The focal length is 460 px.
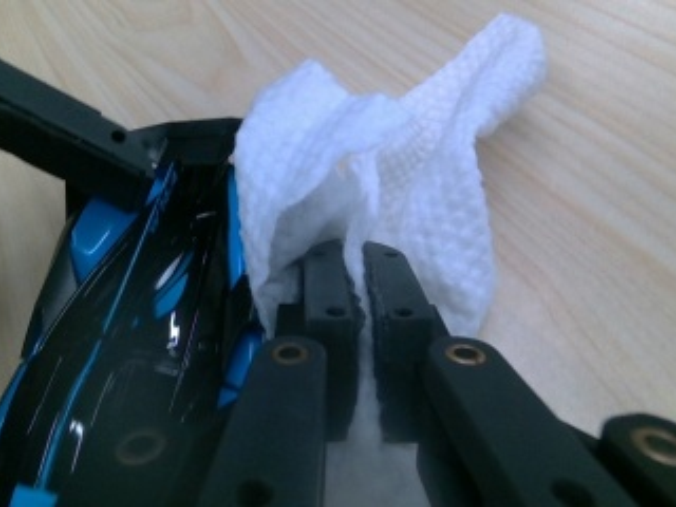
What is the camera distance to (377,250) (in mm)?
92

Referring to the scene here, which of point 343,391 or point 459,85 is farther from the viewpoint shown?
point 459,85

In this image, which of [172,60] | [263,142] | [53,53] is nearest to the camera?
[263,142]

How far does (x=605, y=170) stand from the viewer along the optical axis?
0.13 meters

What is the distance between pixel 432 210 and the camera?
3.99 inches

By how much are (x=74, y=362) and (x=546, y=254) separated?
10.9 centimetres

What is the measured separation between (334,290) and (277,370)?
20mm

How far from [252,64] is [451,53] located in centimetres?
7.5

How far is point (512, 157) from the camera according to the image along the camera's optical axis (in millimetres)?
135

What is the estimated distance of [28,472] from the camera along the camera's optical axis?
7.5 cm

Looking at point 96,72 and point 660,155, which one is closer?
point 660,155

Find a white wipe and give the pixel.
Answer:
(372, 172)

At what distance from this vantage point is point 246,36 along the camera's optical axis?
0.619ft

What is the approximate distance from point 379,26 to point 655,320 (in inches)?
5.34

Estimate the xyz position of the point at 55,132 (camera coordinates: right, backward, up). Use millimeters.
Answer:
(-59, -92, 25)

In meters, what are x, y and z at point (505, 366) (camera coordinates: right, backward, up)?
(0.023, -0.065, -0.016)

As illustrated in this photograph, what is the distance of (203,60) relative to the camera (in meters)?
0.19

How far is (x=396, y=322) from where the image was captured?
0.07m
